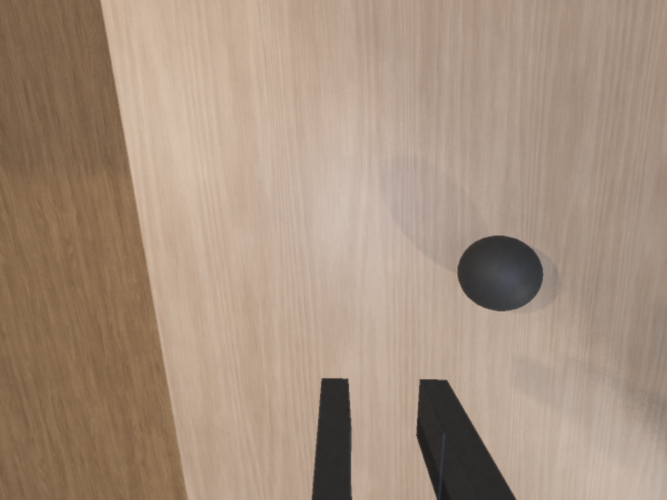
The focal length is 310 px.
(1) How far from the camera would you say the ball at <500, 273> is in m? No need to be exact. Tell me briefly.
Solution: Seen from the camera, the ball at <500, 273> lies at a depth of 0.21m.
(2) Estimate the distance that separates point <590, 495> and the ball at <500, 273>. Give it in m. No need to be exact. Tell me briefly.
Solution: From point <590, 495> to the ball at <500, 273> it is 0.29m.
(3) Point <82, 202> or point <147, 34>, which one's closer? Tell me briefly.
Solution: Weighing point <147, 34> against point <82, 202> for camera distance, the nearer is point <147, 34>.
